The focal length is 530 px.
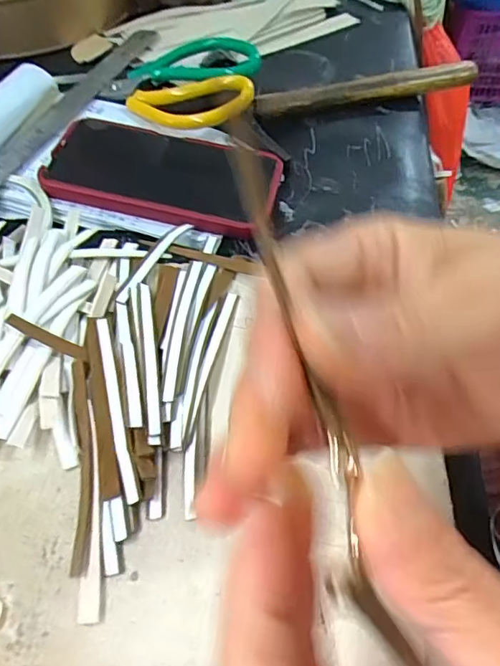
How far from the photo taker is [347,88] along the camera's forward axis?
1.488ft

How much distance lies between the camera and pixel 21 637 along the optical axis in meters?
0.205

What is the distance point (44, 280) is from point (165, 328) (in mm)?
73

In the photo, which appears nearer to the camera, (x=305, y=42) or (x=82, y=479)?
(x=82, y=479)

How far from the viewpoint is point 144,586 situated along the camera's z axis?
0.215 meters

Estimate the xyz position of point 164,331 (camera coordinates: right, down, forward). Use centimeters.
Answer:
(-4.5, -0.1, 28.1)

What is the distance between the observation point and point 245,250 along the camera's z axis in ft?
1.187

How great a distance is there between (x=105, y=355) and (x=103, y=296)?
0.041m

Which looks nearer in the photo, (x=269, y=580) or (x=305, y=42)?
(x=269, y=580)

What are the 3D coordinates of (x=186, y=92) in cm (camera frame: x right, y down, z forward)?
(-5.2, -19.8, 43.3)

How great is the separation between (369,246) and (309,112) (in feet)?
1.116

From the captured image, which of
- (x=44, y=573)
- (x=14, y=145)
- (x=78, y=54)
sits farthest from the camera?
(x=78, y=54)

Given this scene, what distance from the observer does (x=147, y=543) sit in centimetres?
22.4

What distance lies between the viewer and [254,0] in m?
0.571

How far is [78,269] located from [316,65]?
340 mm

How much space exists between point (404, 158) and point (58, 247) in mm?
275

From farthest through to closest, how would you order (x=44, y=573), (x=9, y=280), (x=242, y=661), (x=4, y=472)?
(x=9, y=280) → (x=4, y=472) → (x=44, y=573) → (x=242, y=661)

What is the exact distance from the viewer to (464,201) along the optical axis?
155.2cm

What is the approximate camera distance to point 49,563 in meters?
0.221

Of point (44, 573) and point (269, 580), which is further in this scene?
point (44, 573)

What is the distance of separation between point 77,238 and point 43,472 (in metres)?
0.147

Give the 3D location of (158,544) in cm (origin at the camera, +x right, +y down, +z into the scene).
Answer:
(-3.9, 9.0, 22.4)

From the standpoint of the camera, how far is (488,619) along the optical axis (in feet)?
0.310
